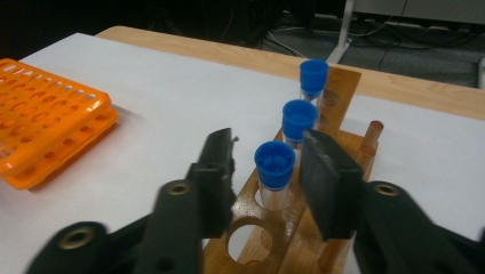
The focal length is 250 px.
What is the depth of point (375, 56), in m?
1.521
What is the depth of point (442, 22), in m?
1.626
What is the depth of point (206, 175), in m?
0.075
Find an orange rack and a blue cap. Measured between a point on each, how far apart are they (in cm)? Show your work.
Orange rack: pixel (57, 113), depth: about 26.6 cm
Blue cap: pixel (275, 154), depth: about 8.7 cm
Offset in the image plane: about 21.3 cm
Depth offset = 26.6 - 8.7 = 17.9 cm
Straight-line distance = sqrt(offset in the image plane^2 + depth offset^2) = sqrt(21.3^2 + 17.9^2) = 27.8 cm
